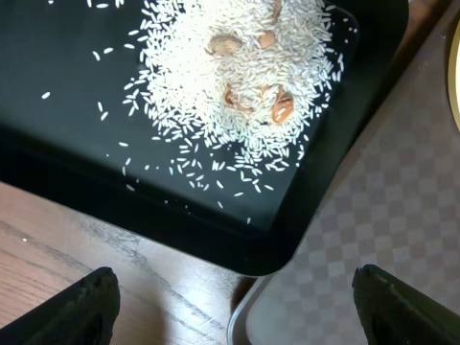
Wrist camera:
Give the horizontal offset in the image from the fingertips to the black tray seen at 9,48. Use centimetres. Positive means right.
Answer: -14.3
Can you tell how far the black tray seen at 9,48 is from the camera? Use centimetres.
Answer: 19.7
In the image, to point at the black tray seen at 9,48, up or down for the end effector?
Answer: up
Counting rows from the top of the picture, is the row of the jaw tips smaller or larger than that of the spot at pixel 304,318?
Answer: smaller
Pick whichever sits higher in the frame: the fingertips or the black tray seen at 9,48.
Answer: the black tray seen at 9,48
